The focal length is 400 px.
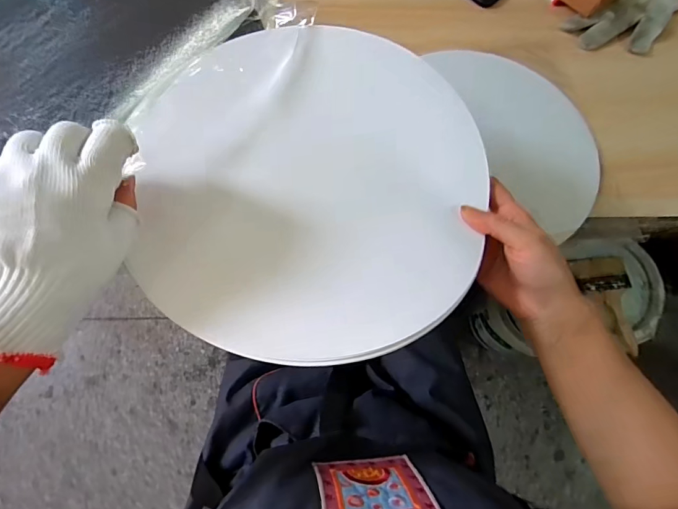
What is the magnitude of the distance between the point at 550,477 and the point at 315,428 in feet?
3.04

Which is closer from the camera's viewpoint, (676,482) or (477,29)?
(676,482)

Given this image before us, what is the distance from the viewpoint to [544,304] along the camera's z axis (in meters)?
0.33

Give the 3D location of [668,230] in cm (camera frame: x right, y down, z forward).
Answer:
(42.7, -3.2, 53.6)

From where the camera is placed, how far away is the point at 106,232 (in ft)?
0.81

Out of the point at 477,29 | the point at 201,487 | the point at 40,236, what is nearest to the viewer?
the point at 40,236

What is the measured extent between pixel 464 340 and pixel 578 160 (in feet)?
2.80

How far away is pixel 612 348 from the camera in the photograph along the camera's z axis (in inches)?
13.16

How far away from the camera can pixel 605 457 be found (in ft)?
1.15

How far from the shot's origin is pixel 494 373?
3.952 ft

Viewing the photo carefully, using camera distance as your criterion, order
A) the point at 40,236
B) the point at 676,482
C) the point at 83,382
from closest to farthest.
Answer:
1. the point at 40,236
2. the point at 676,482
3. the point at 83,382

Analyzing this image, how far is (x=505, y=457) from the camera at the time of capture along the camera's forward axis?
1.14 meters

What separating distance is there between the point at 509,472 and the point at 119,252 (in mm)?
1220

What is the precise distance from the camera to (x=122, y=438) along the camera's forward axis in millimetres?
1092

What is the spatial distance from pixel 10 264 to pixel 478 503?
1.081 ft

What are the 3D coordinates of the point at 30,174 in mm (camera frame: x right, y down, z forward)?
(-167, -43, 212)

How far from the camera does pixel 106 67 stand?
1.279 feet

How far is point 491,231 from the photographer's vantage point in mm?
339

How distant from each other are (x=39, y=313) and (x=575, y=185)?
54.9 cm

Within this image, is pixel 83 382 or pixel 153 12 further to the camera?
pixel 83 382

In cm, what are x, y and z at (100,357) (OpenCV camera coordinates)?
(-68.6, 29.6, 114.5)

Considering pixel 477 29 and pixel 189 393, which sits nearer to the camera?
pixel 477 29

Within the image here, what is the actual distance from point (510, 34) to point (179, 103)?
0.52m
